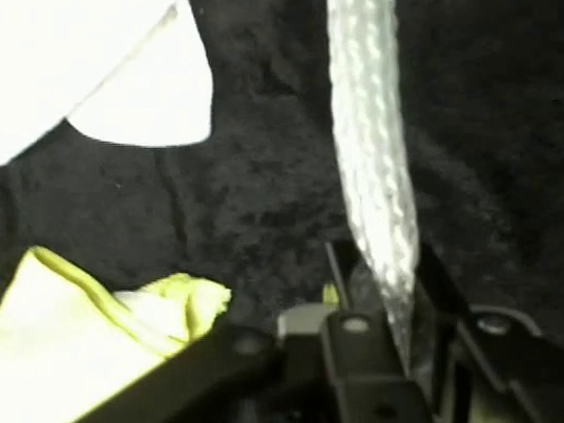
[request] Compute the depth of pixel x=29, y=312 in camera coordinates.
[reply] 392 millimeters
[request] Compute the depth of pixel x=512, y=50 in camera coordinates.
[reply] 307 millimeters
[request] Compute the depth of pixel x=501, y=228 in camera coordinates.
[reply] 336 millimeters
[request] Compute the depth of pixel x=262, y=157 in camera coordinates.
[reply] 347 millimeters
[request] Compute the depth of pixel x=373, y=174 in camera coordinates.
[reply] 148 millimeters
